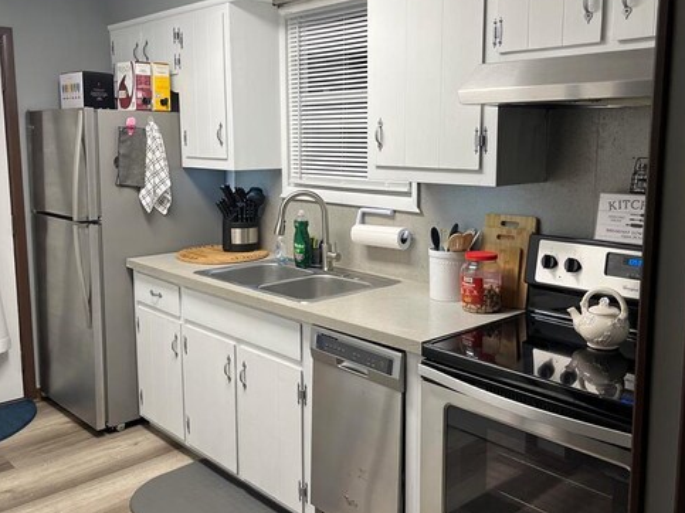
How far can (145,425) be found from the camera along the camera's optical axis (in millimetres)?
3652

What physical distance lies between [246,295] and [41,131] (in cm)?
175

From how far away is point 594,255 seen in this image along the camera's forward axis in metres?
2.13

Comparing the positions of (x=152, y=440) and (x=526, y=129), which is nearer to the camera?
(x=526, y=129)

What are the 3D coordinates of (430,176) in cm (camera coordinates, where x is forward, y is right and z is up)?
(240, 32, 29)

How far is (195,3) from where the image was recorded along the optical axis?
3312 mm

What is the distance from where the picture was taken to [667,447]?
104cm

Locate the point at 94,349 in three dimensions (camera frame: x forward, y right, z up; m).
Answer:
(3.43, -1.25, -0.47)

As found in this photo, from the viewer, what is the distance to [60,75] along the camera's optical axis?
383cm

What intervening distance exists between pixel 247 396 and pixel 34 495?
1.07 m

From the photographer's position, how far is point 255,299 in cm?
260

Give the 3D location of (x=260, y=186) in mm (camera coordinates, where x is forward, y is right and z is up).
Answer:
(3572, -437, 375)

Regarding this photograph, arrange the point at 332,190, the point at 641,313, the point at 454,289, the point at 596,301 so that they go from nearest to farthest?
the point at 641,313 < the point at 596,301 < the point at 454,289 < the point at 332,190

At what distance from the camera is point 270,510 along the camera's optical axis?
9.20 ft

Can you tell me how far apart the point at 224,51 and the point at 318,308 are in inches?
57.1

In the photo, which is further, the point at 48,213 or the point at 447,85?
the point at 48,213

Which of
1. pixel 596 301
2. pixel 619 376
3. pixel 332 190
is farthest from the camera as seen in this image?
pixel 332 190

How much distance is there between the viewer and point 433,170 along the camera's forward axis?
2379 mm

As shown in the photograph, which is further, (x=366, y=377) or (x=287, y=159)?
(x=287, y=159)

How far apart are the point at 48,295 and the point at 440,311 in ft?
8.11

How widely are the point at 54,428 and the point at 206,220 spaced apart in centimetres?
136

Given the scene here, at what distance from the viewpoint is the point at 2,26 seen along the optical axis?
12.0 feet

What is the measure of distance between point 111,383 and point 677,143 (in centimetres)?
312
